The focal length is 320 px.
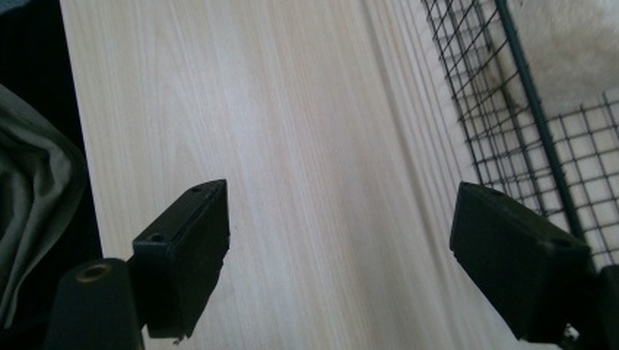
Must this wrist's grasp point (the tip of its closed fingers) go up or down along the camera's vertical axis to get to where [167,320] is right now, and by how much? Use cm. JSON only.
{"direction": "down", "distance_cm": 2.5}

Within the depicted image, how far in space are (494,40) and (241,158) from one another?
171mm

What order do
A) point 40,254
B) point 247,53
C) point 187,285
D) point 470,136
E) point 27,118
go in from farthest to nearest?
1. point 27,118
2. point 40,254
3. point 247,53
4. point 470,136
5. point 187,285

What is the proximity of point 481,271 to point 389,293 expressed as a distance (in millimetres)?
112

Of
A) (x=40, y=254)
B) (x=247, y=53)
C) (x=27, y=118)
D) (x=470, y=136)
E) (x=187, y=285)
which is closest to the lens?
(x=187, y=285)

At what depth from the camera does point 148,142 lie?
215 mm

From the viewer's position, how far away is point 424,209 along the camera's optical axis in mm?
189

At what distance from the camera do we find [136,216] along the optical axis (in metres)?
0.21

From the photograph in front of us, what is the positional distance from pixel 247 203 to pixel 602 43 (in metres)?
0.19

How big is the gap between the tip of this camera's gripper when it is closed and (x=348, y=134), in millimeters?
93

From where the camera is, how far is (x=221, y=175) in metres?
0.21

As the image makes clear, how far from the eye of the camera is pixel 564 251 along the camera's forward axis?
2.42 inches

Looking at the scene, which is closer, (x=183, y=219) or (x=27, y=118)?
(x=183, y=219)

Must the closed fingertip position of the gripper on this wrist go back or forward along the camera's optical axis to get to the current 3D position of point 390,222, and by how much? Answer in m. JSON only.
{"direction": "forward", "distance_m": 0.078}

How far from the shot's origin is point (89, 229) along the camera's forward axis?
0.32 metres

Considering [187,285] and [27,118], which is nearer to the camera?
[187,285]

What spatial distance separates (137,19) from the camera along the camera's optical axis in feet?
0.74

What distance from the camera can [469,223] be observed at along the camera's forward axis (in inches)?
3.51

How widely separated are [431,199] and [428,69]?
0.08m

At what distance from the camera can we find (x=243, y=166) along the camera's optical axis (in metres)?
0.20

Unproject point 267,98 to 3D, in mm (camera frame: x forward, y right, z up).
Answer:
(207, -27, 50)

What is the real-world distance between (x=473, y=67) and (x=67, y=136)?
0.38m

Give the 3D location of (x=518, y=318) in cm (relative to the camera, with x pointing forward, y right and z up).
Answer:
(7.0, 4.7, -3.2)

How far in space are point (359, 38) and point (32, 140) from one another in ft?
1.08

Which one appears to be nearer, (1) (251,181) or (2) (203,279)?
(2) (203,279)

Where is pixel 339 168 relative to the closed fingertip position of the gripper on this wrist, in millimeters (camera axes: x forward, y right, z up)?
(84, 10, 10)

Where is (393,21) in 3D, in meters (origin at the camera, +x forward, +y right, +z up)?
(0.201, 0.054, 0.098)
